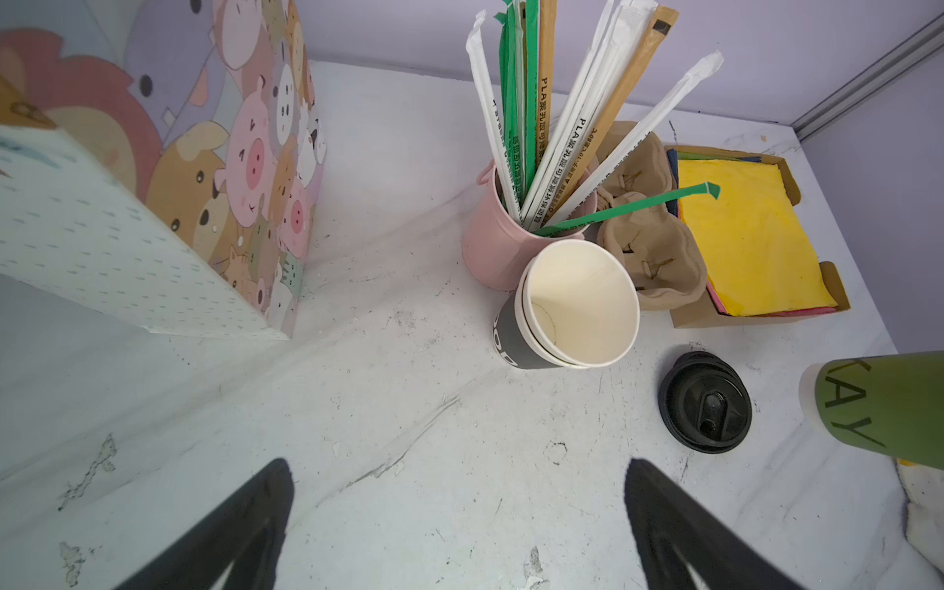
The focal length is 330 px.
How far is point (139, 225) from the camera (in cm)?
12.0
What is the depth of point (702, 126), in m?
0.538
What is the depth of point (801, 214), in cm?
52.4
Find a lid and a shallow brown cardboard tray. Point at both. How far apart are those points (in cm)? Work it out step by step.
Lid: at (703, 394), depth ≈ 34.1 cm
Shallow brown cardboard tray: at (696, 314), depth ≈ 37.1 cm
Difference in the image plane ≈ 7.7 cm
Depth difference = 37.1 - 34.1 = 3.0 cm
Straight-line distance = sqrt(difference in the image plane^2 + depth difference^2) = sqrt(7.7^2 + 3.0^2) = 8.3 cm
